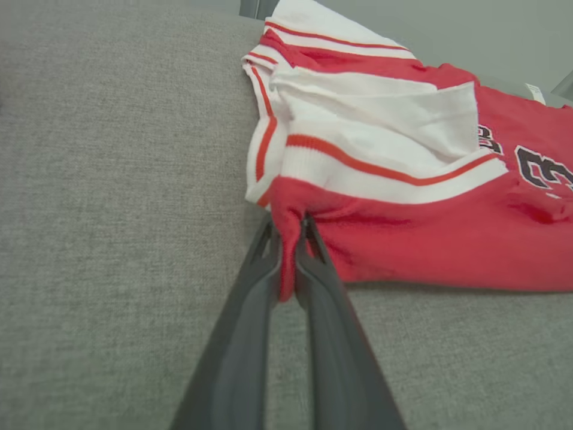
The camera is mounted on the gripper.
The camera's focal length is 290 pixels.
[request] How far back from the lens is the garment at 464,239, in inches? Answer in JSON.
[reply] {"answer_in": 6.1}
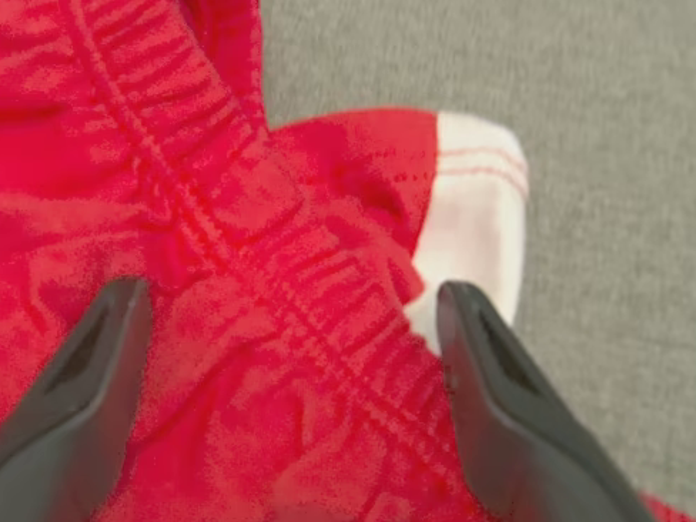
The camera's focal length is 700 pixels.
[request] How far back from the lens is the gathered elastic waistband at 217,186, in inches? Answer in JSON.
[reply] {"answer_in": 4.4}
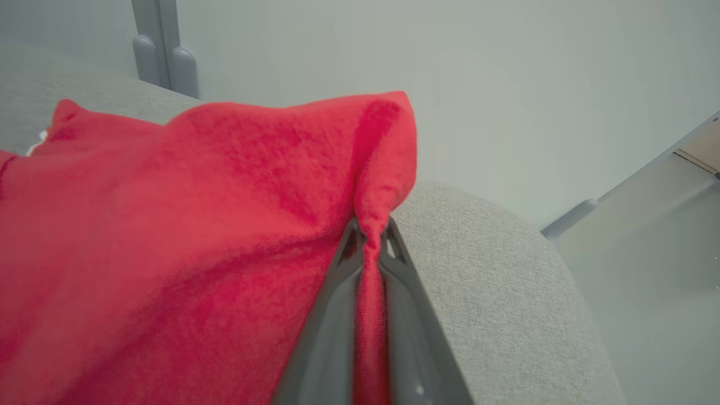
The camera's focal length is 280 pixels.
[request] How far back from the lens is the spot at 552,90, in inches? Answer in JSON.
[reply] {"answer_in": 18.9}
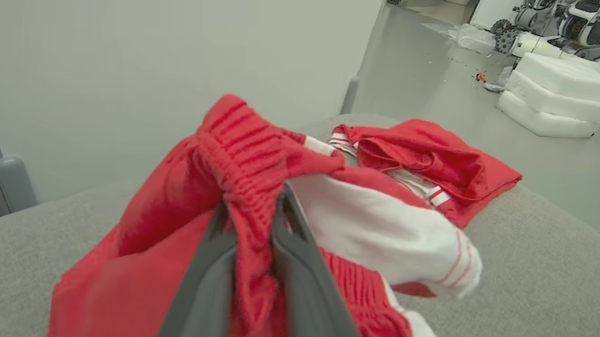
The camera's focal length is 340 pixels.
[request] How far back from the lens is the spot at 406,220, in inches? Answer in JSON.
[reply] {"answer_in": 4.7}
